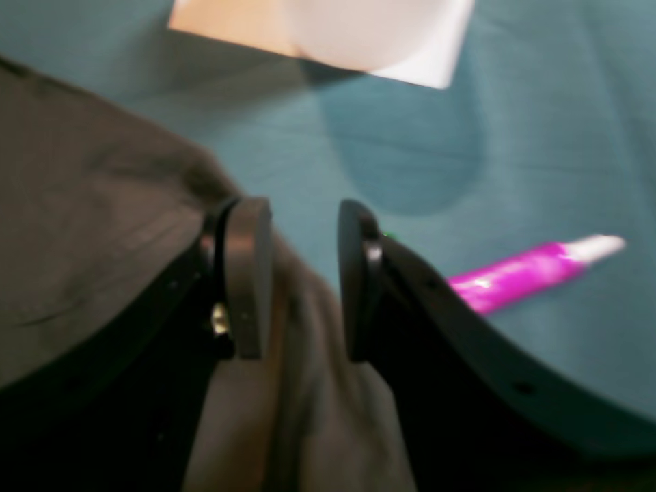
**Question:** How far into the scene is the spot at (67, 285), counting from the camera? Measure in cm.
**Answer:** Maybe 17.6 cm.

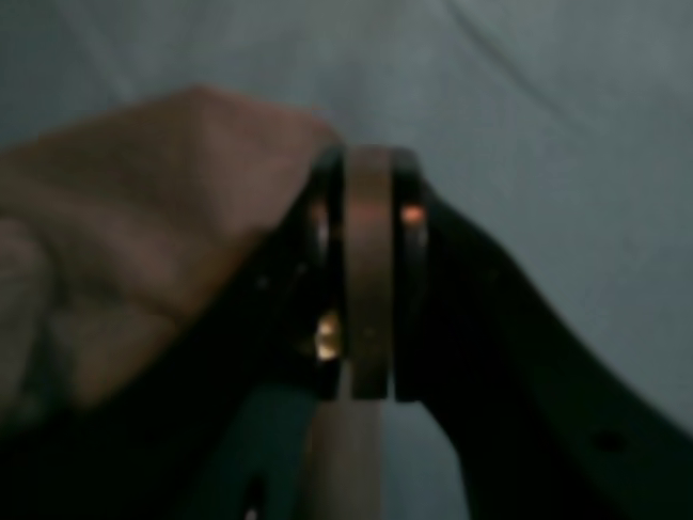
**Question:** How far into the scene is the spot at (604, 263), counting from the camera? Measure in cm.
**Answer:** Maybe 17.3 cm.

